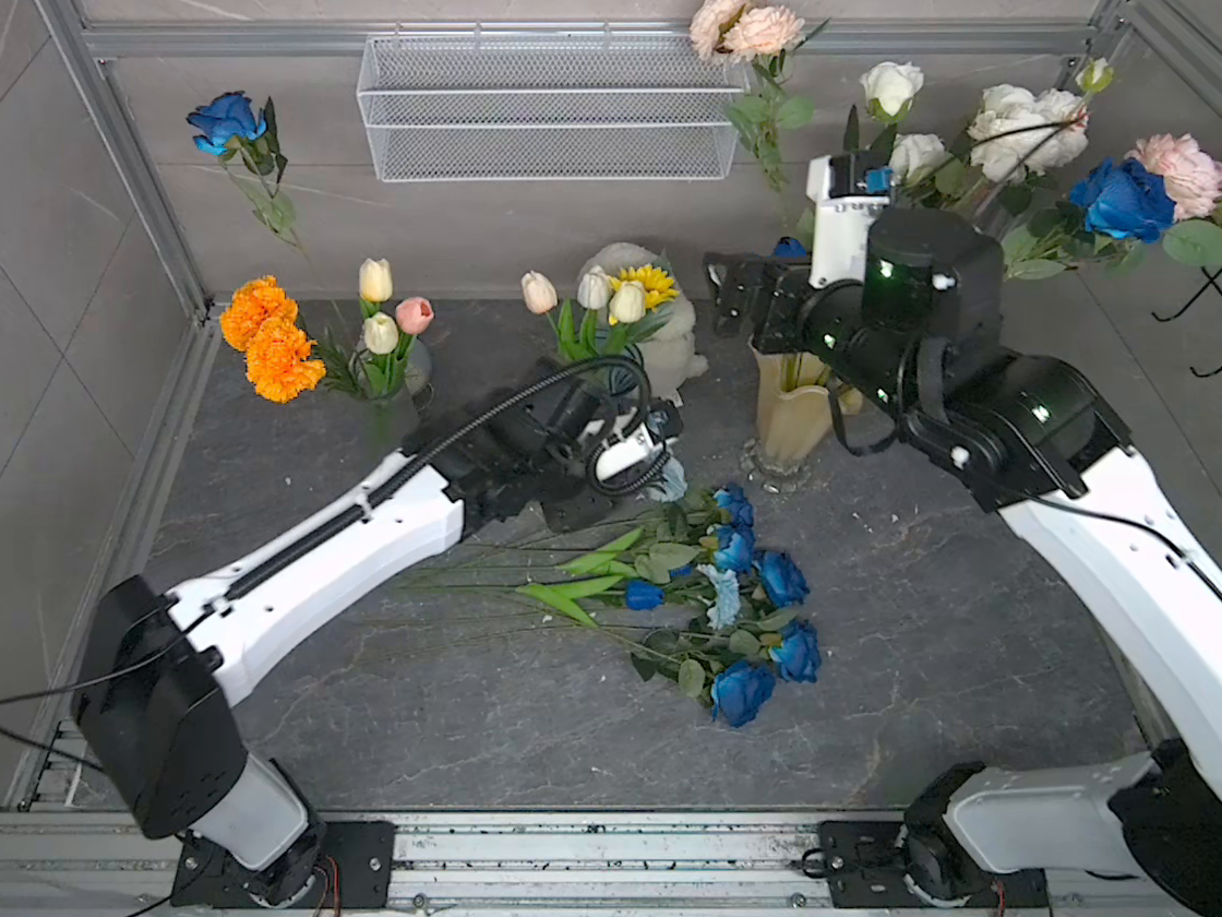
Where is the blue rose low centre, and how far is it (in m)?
(798, 654), 0.836 m
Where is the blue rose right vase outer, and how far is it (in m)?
(1119, 198), 0.610 m
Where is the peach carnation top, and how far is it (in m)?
(723, 23), 0.822 m
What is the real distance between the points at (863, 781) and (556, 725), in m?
0.313
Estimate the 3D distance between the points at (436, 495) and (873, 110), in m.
0.600
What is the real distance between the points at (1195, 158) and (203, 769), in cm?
84.3
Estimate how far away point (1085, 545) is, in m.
0.417
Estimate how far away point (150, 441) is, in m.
1.124
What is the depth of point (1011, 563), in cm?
95.4
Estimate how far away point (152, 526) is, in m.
1.004
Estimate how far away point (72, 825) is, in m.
0.788
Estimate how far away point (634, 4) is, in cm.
92.2
